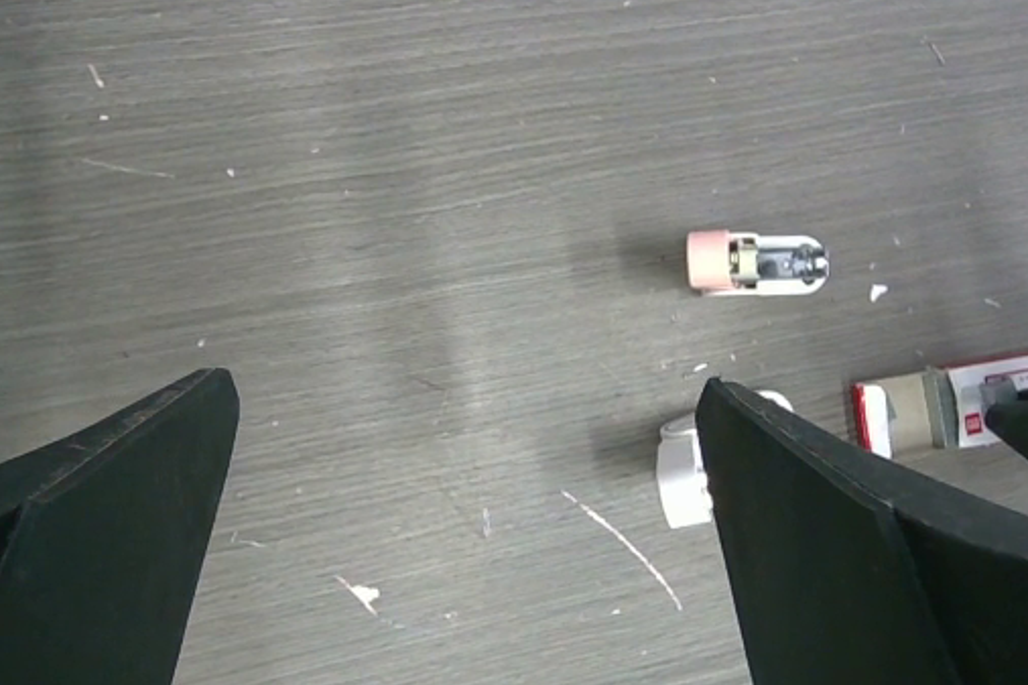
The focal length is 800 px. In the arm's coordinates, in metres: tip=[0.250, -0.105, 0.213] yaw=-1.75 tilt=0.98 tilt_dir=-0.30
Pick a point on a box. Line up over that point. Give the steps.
Box: at (933, 407)
Going straight down, the gripper lands at: (388, 374)
Gap right in the picture ≈ 0.262 m
Gap up in the picture ≈ -0.016 m
Picture right, in the arm's axes = (cos(yaw), sin(yaw)) = (cos(-1.75), sin(-1.75)) = (-0.178, -0.984)
Picture up, in the arm's axes = (-sin(yaw), cos(yaw)) = (0.984, -0.178)
Move = gap right × picture right + gap up × picture up = 0.262 × (-0.178, -0.984) + (-0.016) × (0.984, -0.178) = (-0.062, -0.255) m
New position = tip + move = (0.250, -0.105) + (-0.062, -0.255) = (0.188, -0.360) m
Distance to move = √((-0.062)² + (-0.255)²) = 0.262 m
Lined up to begin with (within 0.02 m)? 0.262 ≥ 0.02, so no
